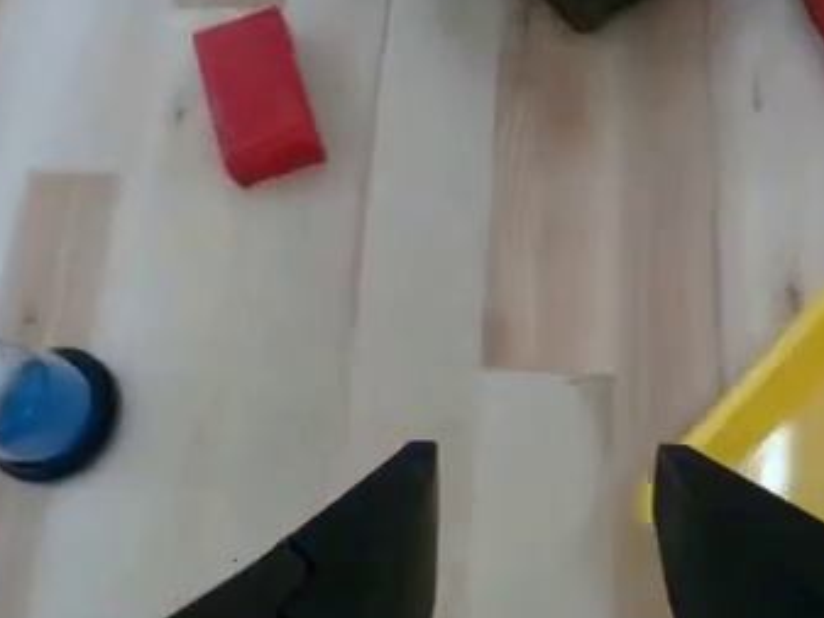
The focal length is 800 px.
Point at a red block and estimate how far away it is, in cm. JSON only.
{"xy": [257, 96], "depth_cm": 28.4}
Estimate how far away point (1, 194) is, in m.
0.299
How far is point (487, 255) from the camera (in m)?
0.275
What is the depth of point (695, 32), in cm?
29.6
